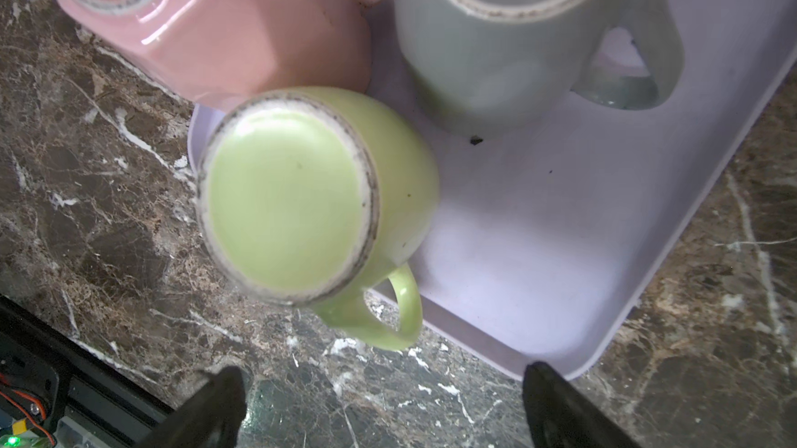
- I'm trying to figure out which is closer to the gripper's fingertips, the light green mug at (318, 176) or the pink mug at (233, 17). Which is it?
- the light green mug
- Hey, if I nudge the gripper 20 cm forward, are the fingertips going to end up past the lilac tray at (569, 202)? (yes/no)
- yes
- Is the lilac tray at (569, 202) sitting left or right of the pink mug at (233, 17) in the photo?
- right
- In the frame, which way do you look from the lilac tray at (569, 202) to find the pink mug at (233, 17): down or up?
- up
